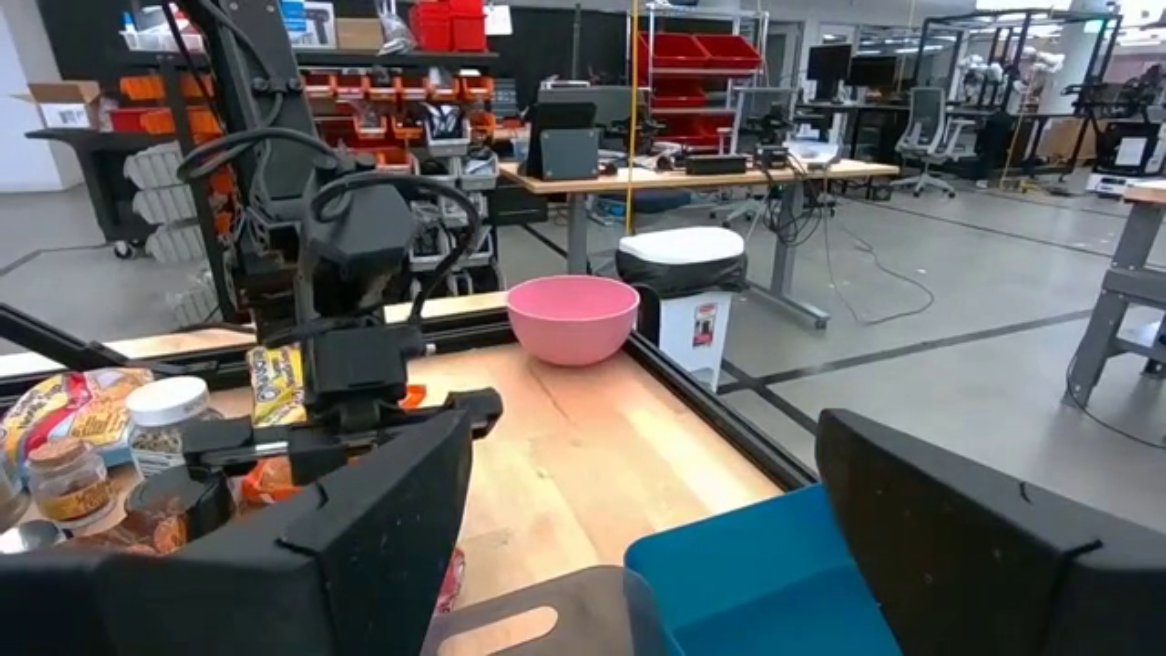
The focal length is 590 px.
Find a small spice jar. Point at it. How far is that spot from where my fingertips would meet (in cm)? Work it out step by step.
Where the fingertips would meet: pixel (643, 431), depth ~ 10.9 cm
Small spice jar: pixel (70, 489), depth ~ 41.2 cm
Forward = object depth - fingertip depth = 41.2 - 10.9 = 30.3 cm
Right of the fingertips ~ -37.4 cm
Down from the fingertips ~ 9.3 cm
Total distance = sqrt(forward**2 + right**2 + down**2) = sqrt(30.3**2 + (-37.4)**2 + 9.3**2) = 49.0 cm
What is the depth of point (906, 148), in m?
5.597
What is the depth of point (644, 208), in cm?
342.6
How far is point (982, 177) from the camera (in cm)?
566.2
